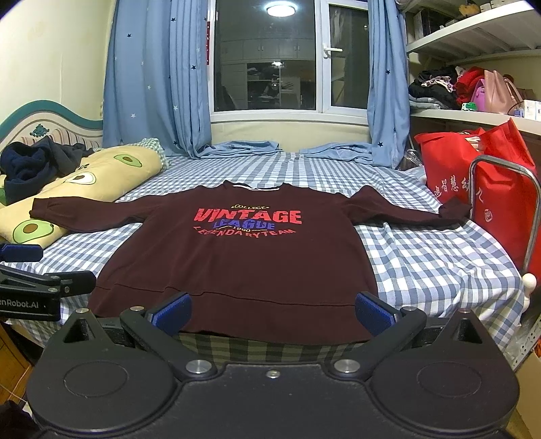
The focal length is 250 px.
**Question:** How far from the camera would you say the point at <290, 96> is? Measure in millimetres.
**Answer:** 1654 mm, roughly.

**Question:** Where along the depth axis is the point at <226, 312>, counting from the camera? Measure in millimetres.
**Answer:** About 333 mm from the camera.

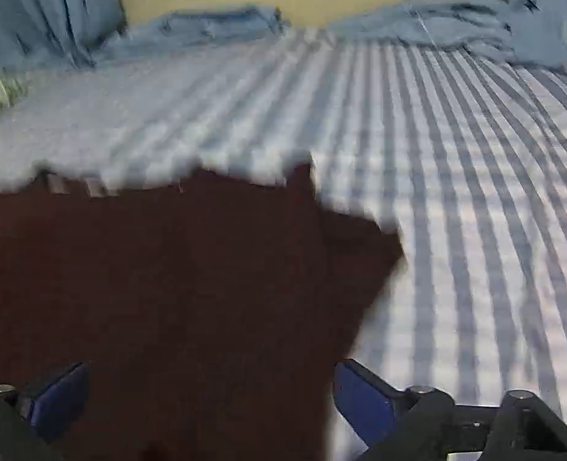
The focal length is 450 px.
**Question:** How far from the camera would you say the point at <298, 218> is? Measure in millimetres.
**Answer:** 392 mm, roughly.

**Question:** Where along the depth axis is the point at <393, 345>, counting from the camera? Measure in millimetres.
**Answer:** About 277 mm from the camera.

